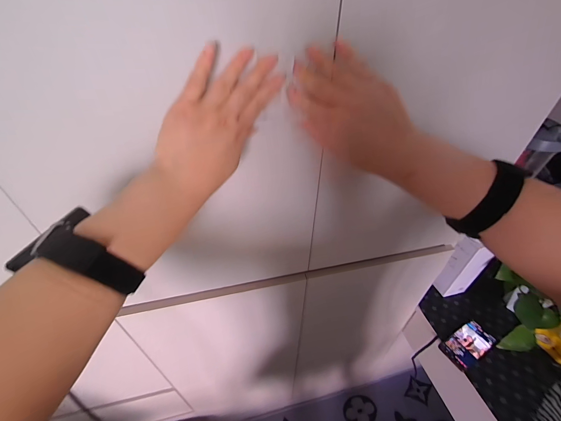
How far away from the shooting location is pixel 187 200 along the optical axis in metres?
0.234

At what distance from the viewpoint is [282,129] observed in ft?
1.006

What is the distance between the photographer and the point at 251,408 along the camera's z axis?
3.665 feet

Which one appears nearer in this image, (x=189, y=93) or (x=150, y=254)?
(x=150, y=254)

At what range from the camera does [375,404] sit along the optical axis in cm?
132.8

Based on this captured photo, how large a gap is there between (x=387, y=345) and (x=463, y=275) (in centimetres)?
45.2

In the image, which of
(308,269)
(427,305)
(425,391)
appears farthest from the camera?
(425,391)

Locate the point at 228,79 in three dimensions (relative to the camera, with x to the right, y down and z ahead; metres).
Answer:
(-0.053, -0.133, 0.249)

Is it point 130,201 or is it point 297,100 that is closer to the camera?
point 130,201

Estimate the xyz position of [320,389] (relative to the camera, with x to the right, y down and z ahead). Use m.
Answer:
(0.195, 0.878, 1.201)

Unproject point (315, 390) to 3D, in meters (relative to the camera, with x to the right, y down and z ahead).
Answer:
(0.172, 0.885, 1.201)

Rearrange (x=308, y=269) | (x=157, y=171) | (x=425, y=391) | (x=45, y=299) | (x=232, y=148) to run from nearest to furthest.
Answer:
(x=45, y=299), (x=157, y=171), (x=232, y=148), (x=308, y=269), (x=425, y=391)

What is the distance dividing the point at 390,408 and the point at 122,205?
1.711 m

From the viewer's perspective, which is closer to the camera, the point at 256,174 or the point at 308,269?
the point at 256,174

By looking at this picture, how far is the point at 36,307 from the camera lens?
153mm

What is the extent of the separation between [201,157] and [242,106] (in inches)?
2.77

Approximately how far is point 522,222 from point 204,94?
1.020 ft

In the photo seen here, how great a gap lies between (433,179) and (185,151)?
0.238 m

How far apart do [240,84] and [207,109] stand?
5.1 centimetres

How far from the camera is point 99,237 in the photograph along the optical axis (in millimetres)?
179

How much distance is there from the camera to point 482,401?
62.4cm

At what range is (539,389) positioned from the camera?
2.110 ft

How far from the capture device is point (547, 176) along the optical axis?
0.747 meters
